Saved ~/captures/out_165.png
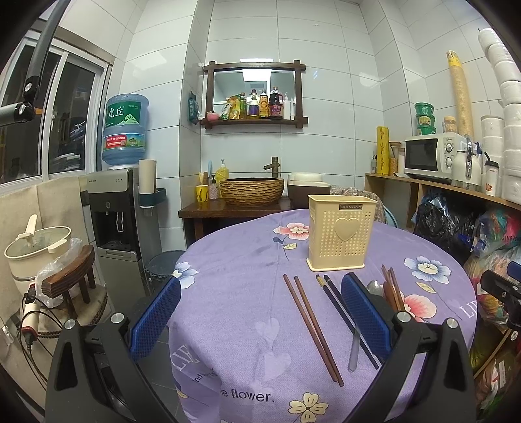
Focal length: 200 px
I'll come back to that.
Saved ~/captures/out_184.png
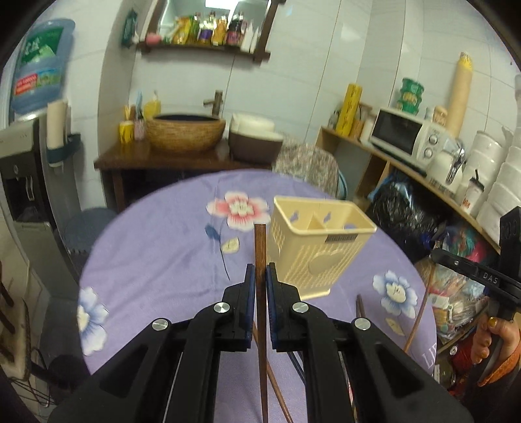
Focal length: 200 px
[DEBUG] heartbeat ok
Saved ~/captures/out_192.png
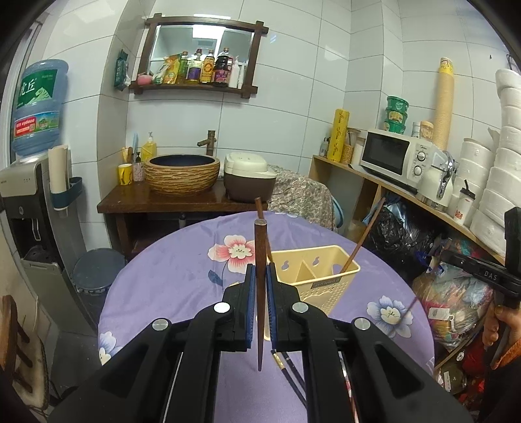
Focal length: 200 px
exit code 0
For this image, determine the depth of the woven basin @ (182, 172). The depth is 75.9 centimetres.
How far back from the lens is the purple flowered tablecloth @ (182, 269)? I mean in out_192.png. Close to 43.2 centimetres.
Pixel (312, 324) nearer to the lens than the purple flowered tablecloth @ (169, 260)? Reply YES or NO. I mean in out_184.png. YES
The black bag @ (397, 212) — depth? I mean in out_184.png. It's 71.5 centimetres away.
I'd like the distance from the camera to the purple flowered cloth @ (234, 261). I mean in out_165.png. Somewhere near 46.0 centimetres.
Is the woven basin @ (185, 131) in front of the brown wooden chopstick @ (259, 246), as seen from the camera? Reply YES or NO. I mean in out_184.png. NO
